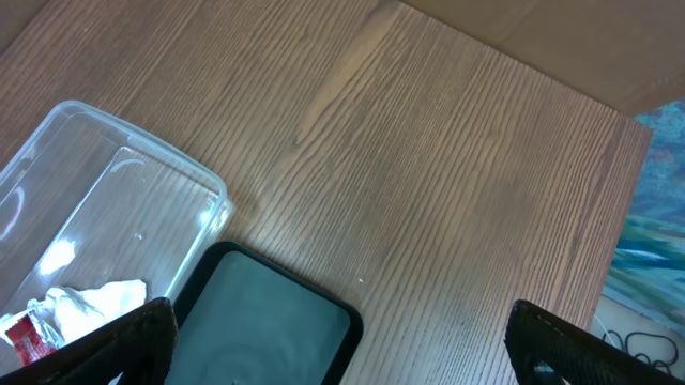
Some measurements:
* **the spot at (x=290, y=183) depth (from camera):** 42.7 cm
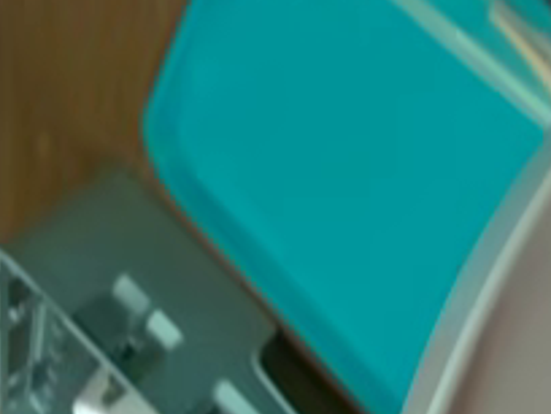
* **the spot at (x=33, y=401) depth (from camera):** 98.1 cm
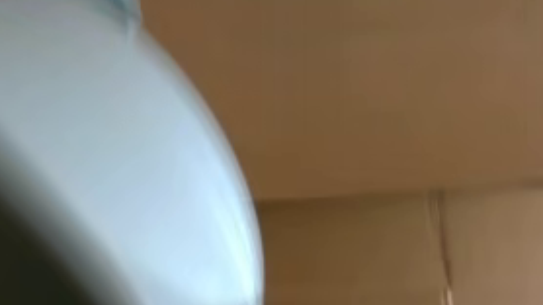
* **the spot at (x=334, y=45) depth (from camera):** 73.0 cm
